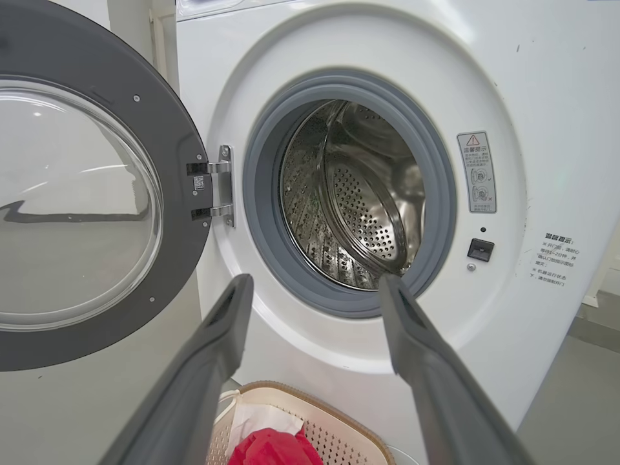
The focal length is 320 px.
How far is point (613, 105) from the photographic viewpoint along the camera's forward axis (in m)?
0.26

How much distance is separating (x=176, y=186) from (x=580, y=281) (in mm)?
533

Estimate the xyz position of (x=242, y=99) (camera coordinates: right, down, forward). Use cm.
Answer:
(-10.9, -21.0, 51.6)

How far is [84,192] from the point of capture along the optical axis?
42.3 cm

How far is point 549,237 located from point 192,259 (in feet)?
1.69

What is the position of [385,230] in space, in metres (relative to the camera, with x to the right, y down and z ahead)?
(0.197, -0.005, 0.846)

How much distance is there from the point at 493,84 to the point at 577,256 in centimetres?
17.8

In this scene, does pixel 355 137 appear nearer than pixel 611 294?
Yes

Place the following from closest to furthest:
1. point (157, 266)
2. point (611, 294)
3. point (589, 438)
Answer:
point (157, 266) → point (589, 438) → point (611, 294)

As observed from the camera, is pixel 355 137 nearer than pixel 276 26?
No

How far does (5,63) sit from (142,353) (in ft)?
2.38

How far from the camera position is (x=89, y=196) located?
42.7cm

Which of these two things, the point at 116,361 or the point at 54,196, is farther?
the point at 116,361

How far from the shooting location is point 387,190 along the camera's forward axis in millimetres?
818

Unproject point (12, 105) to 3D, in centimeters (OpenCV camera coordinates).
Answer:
(-34.1, -14.6, 35.4)

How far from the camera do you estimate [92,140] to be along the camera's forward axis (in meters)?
0.41

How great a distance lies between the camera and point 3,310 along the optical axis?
0.40m

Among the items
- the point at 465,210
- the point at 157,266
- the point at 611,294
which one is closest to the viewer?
the point at 465,210

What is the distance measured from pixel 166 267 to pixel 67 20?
0.35m

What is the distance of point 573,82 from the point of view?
0.884ft

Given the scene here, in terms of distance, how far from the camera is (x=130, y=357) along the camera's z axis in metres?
0.82

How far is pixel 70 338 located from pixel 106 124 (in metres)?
0.32

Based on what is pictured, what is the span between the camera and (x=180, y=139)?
1.632 ft
